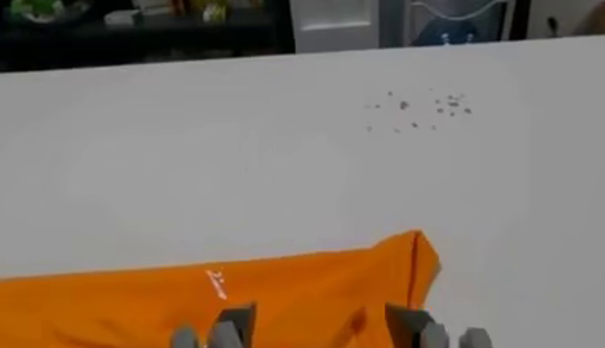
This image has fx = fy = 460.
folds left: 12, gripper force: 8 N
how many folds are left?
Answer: 12 folds
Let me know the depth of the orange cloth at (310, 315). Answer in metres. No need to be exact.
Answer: 0.30
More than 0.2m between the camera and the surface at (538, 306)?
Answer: yes
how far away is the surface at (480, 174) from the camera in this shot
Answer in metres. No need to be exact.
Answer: 0.43
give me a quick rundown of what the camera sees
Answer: A white tabletop with a piece of orange fabric, probably a shirt, lying along the near edge by the gripper fingers. Some small dark bits are scattered on the table toward the upper right. Behind the table there's a dark shelf with some clutter and a few blurry items.
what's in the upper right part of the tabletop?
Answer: A scatter of small dark bits, like flakes or crumbs.
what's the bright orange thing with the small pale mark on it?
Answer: It's a piece of fabric, most likely a shirt.
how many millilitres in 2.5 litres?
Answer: 2.5 litres is 2500 millilitres.
